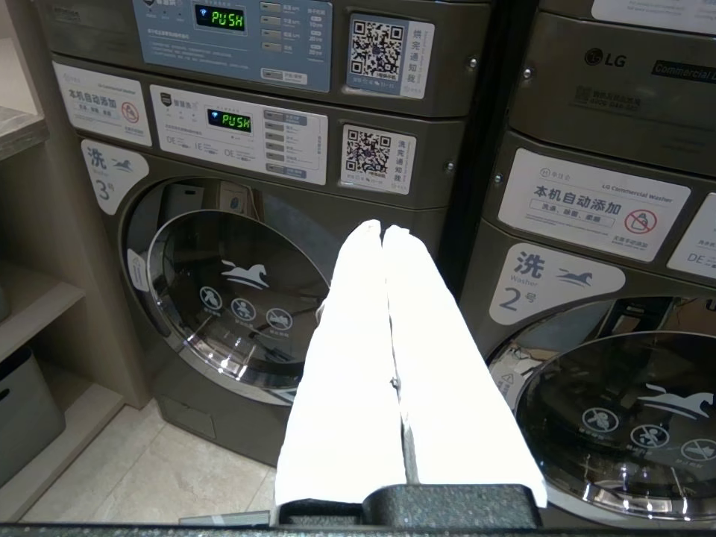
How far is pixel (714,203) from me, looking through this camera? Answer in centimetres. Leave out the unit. 55.2
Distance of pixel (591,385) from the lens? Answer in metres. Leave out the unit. 0.779
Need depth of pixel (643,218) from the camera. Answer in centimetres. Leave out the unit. 58.9
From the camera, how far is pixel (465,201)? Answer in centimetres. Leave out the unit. 72.6
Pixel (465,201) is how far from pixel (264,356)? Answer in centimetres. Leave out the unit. 55.0
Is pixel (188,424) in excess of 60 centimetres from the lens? yes
